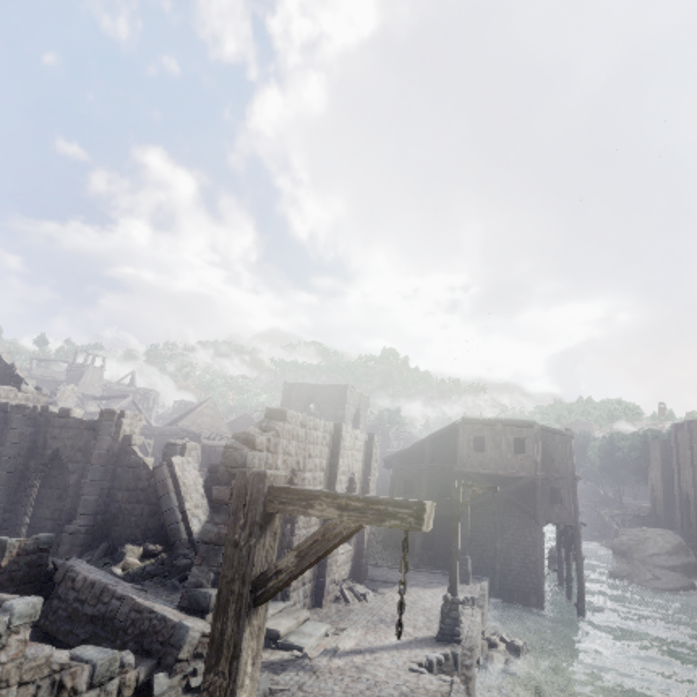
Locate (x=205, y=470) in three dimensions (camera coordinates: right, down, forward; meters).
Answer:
(-11.81, 10.40, 46.29)

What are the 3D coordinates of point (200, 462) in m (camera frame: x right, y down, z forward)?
(-13.10, 10.41, 49.62)

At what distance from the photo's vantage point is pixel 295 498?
3921mm

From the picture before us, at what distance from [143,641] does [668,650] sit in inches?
960

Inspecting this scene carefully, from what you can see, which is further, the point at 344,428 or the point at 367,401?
the point at 367,401

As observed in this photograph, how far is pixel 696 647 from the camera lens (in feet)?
80.5

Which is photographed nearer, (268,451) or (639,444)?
(268,451)

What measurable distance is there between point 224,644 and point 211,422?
4969 centimetres

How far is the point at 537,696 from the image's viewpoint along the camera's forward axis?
56.8 feet

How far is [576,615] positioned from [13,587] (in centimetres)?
2759

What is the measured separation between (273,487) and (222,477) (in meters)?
11.0

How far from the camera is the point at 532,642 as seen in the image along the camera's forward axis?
75.4 ft

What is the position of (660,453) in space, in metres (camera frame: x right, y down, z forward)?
(41.20, 13.93, 64.95)

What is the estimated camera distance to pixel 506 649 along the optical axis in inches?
806

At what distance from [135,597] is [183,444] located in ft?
54.4

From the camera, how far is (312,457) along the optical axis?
750 inches

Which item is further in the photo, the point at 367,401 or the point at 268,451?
the point at 367,401

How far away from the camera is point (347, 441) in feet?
71.4

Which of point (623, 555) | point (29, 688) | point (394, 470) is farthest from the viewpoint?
point (623, 555)

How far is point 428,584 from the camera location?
2511cm

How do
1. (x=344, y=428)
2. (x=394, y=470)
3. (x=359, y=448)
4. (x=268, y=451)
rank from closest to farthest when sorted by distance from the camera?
(x=268, y=451) < (x=344, y=428) < (x=359, y=448) < (x=394, y=470)

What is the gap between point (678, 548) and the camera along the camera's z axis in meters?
42.4

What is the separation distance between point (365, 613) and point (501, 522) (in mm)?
15274
